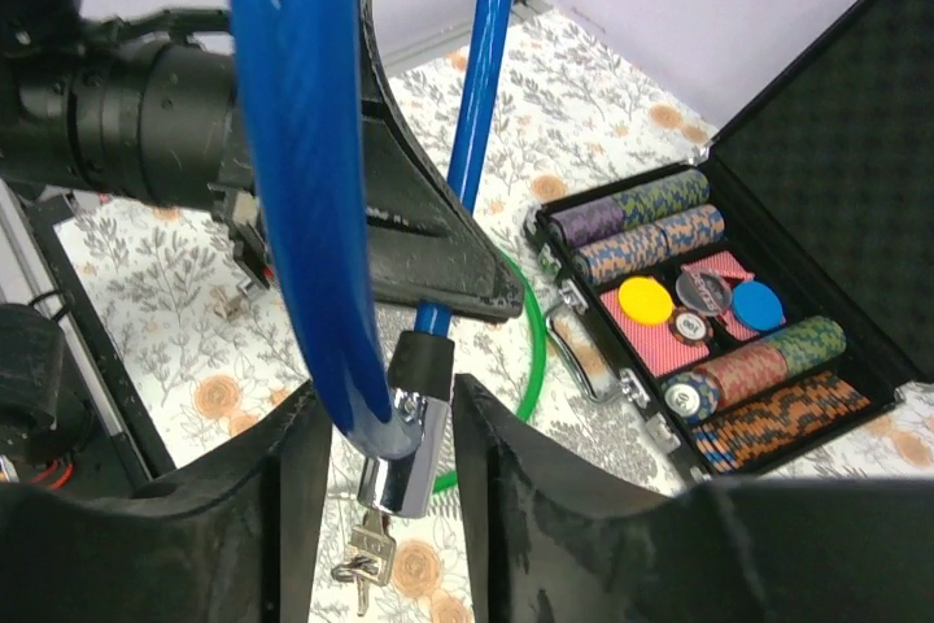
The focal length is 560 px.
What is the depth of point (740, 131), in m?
0.568
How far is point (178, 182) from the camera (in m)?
0.192
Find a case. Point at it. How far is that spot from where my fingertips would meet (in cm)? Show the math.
Where the fingertips would meet: at (390, 387), depth ~ 14.9 cm
Case: at (817, 168), depth ~ 51.9 cm
Ahead = object depth - fingertip depth = 51.9 - 14.9 = 37.0 cm
Right of the fingertips ~ 39.8 cm
Down from the fingertips ~ -15.8 cm
Distance = sqrt(ahead**2 + right**2 + down**2) = sqrt(37.0**2 + 39.8**2 + (-15.8)**2) = 56.6 cm
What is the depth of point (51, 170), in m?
0.196
